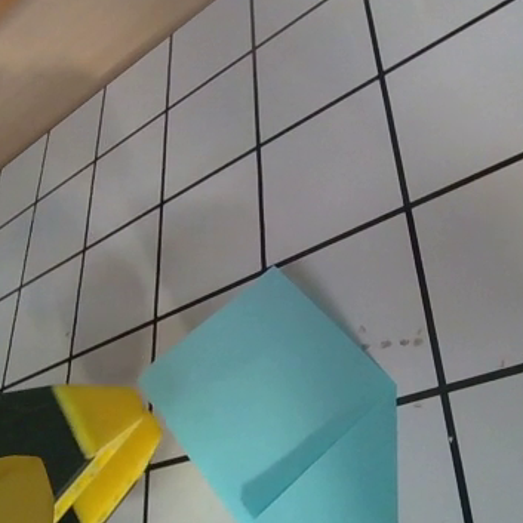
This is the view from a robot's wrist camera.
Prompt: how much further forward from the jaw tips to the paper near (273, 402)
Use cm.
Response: 16.2 centimetres

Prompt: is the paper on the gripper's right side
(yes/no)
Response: No

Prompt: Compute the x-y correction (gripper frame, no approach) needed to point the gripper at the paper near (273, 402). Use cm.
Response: Left by 2.0 centimetres, then down by 11.7 centimetres

